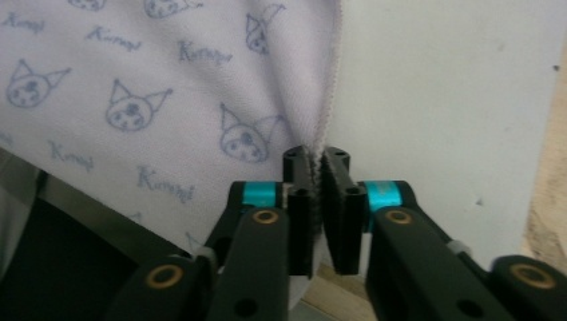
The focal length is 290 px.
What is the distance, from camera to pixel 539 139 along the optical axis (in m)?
0.117

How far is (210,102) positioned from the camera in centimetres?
12.8

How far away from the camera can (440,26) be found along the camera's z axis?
0.143 m

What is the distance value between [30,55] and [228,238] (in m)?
0.157

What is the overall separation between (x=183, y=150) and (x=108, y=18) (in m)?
0.094

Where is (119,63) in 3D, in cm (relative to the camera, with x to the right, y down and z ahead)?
(-7.8, -4.7, 13.9)

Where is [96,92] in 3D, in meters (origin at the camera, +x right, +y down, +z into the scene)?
(-0.085, -0.031, 0.132)

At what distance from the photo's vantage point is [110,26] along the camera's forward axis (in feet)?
0.496

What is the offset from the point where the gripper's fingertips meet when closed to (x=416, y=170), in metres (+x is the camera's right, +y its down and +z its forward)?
(0.044, -0.005, 0.002)

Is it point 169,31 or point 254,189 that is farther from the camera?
point 169,31

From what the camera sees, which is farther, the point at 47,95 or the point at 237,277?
the point at 47,95

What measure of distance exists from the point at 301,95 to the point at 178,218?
69 mm

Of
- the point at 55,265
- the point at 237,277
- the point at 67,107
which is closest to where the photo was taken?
the point at 237,277

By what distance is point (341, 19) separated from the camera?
0.140 meters

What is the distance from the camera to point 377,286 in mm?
69

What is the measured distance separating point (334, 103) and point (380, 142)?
0.083 ft

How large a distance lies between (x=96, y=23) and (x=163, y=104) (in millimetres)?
71

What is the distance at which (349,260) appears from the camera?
3.17 inches

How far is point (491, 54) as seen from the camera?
0.444 ft

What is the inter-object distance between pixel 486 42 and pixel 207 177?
14.4 cm

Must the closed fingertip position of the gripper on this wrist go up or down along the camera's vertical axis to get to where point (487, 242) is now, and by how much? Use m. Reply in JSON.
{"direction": "down", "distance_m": 0.022}

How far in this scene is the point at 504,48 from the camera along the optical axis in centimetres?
13.6

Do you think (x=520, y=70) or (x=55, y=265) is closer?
(x=520, y=70)

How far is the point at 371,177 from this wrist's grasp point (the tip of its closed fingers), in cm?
2.7

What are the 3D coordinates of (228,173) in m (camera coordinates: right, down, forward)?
(-0.022, 0.005, 0.116)

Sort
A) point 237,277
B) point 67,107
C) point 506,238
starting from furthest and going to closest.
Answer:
point 67,107
point 506,238
point 237,277

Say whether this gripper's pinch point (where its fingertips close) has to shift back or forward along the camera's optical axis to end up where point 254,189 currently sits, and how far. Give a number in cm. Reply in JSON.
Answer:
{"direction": "back", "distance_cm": 2.8}
